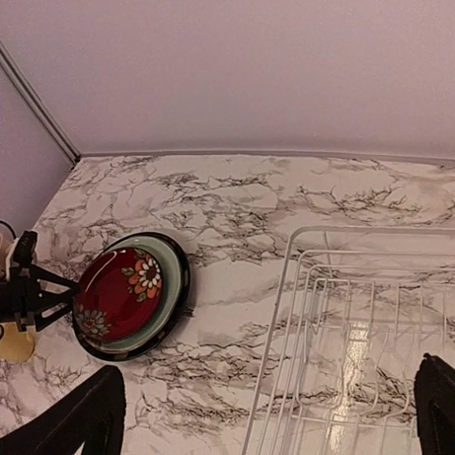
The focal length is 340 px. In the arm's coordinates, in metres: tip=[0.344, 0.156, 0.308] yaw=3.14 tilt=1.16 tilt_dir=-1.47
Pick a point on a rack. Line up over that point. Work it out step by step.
Rack: pixel (372, 299)
Where the gripper would land: (332, 433)
Offset right in the picture ≈ 0.065 m
Offset up in the picture ≈ 0.158 m
Picture right, in the arm's axes = (cos(yaw), sin(yaw)) = (cos(3.14), sin(3.14)) = (-1.000, 0.002)
Picture up, in the arm's axes = (-sin(yaw), cos(yaw)) = (-0.002, -1.000)
Move = offset right × picture right + offset up × picture up = 0.065 × (-1.000, 0.002) + 0.158 × (-0.002, -1.000) = (-0.065, -0.158) m
New position = tip + move = (0.344, 0.156) + (-0.065, -0.158) = (0.279, -0.002) m
Distance to move = √((-0.065)² + (-0.158)²) = 0.171 m
Lined up to begin with (within 0.02 m)? 0.171 ≥ 0.02, so no
